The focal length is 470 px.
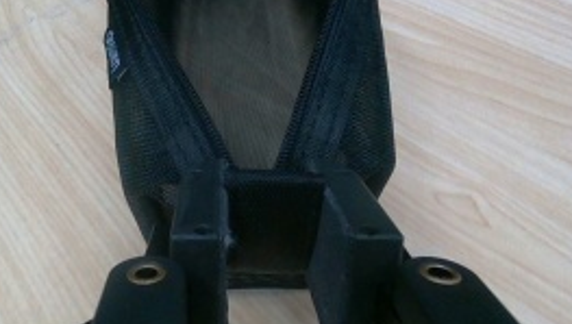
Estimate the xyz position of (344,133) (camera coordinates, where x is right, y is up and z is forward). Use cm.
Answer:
(1.2, 0.6, 10.7)

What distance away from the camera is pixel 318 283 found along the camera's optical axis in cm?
9.1

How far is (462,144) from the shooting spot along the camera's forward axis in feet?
0.679

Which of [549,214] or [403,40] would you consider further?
[403,40]

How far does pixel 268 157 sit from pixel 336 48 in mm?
80

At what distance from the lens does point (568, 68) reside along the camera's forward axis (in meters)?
0.242

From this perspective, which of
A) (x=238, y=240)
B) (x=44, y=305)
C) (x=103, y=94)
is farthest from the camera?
(x=103, y=94)

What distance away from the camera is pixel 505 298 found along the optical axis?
163 millimetres

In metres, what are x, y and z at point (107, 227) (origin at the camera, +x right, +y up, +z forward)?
(-0.067, -0.024, 0.169)

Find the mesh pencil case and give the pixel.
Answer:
(246, 51)

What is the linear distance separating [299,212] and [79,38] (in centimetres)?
20.3

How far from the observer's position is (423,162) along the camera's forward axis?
0.199 meters

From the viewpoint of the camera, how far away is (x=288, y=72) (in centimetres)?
21.5

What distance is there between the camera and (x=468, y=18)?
0.268 metres

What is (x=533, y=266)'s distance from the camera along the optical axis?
6.75 inches

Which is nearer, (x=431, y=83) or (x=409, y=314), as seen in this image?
(x=409, y=314)

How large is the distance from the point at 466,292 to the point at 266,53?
0.171 metres
